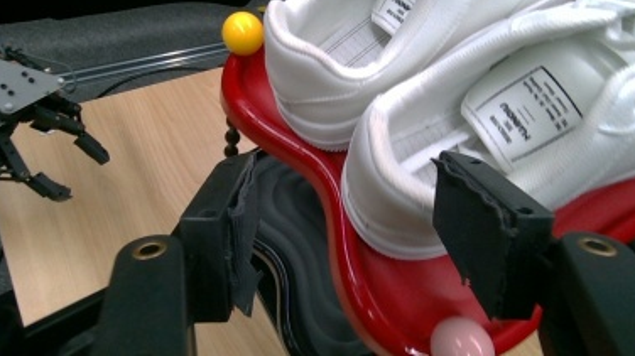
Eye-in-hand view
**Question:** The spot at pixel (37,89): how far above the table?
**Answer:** 22.5 cm

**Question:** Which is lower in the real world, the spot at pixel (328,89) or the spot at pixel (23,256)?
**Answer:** the spot at pixel (23,256)

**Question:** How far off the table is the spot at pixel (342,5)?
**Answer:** 38.9 cm

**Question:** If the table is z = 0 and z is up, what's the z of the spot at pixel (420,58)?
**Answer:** 40.8 cm

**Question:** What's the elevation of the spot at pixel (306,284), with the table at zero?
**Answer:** 10.5 cm

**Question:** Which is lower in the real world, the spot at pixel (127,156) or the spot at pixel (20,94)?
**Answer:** the spot at pixel (127,156)

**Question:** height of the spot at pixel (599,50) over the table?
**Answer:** 44.7 cm

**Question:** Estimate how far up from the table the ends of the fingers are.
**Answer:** 43.4 cm

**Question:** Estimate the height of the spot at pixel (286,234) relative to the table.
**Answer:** 10.7 cm

